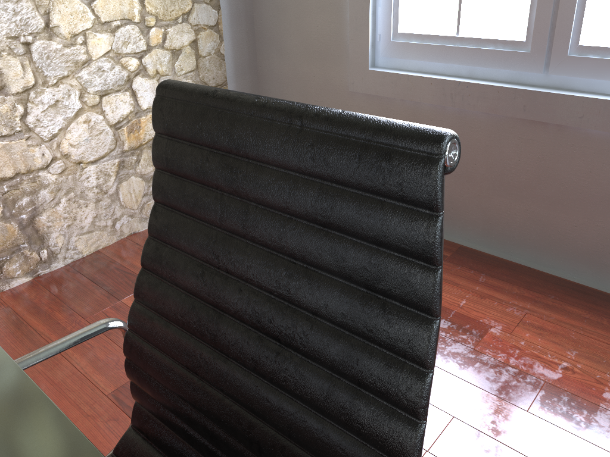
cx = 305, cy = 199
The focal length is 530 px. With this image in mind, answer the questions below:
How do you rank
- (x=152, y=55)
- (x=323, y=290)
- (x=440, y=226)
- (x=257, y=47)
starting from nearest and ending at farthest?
(x=440, y=226) → (x=323, y=290) → (x=152, y=55) → (x=257, y=47)

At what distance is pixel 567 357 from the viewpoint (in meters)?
1.64

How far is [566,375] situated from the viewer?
157 centimetres

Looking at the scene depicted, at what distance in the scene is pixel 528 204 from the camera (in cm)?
209

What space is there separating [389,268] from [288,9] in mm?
2273

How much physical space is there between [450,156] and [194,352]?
1.44 feet

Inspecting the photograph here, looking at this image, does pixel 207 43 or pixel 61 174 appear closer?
pixel 61 174

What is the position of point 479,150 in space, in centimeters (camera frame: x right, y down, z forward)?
(71, -20, 215)

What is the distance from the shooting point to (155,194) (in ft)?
2.44

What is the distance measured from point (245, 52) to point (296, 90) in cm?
34

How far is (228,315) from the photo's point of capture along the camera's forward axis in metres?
0.67

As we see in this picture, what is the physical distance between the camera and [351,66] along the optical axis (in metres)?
2.41

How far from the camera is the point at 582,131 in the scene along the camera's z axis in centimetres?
186

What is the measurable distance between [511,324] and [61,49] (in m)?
1.93

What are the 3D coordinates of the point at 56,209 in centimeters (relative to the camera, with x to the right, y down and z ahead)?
(-102, 4, 216)

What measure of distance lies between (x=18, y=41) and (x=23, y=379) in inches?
65.5

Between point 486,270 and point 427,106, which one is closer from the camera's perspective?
point 486,270

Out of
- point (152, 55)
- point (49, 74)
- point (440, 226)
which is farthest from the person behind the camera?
point (152, 55)

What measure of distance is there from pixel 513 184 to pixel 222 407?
1.74 metres

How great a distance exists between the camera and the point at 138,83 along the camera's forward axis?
2.29 m

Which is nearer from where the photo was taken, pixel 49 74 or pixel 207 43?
pixel 49 74

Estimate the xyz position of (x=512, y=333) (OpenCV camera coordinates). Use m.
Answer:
(0.69, 0.45, 1.75)

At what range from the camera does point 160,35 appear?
2.32m
